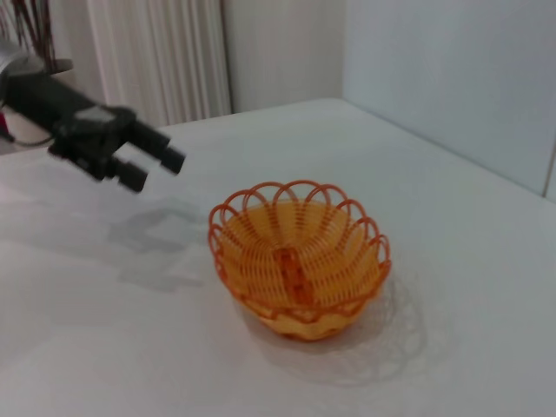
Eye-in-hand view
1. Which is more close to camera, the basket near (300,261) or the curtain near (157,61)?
the basket
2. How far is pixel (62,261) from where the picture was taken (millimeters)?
452 millimetres
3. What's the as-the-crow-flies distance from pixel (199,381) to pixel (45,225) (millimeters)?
275 millimetres
